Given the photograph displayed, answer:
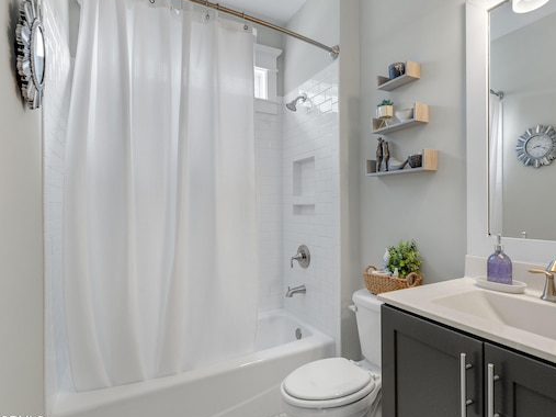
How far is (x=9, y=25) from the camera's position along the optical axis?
0.92 meters

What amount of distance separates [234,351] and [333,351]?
64 centimetres

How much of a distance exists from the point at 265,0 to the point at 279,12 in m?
0.19

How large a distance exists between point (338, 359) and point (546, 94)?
1.43 meters

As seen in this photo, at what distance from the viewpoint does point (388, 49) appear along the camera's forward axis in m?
1.80

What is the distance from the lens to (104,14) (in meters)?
1.62

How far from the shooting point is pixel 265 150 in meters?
2.73

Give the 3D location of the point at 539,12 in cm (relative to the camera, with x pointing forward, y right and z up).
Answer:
(111, 98, 73)

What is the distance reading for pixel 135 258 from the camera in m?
1.63

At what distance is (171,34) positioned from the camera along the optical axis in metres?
1.79

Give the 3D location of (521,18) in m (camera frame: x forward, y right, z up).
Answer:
(1.16, 0.95, 0.74)

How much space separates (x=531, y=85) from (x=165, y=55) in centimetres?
172

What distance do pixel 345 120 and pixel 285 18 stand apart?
1.24 meters

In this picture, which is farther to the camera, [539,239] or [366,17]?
[366,17]

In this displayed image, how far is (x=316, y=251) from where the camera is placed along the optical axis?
2.29 metres

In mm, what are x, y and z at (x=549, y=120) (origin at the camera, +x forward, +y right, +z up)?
(1077, 988, 320)

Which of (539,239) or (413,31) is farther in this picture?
(413,31)

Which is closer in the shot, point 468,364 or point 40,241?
point 468,364

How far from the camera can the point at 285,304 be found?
2.72 m

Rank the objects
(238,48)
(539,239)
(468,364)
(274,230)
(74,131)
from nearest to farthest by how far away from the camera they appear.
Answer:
(468,364) → (539,239) → (74,131) → (238,48) → (274,230)

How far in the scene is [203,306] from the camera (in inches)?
71.0

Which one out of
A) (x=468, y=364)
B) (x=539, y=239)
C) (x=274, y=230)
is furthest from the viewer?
(x=274, y=230)

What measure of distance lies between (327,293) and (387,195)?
0.79m
